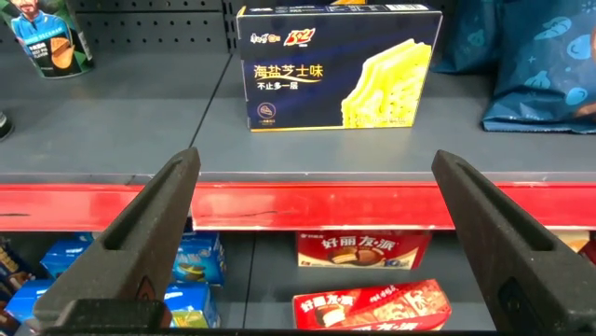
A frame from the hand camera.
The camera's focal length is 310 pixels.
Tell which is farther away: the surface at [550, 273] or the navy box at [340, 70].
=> The navy box at [340, 70] is further away.
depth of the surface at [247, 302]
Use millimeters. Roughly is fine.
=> 585 millimeters.
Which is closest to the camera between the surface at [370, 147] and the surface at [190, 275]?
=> The surface at [370, 147].
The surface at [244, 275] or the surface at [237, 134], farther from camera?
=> The surface at [244, 275] is more distant.
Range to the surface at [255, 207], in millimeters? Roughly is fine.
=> Its depth is about 261 millimeters.
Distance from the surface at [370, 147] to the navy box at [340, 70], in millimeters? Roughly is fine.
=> approx 76 millimeters
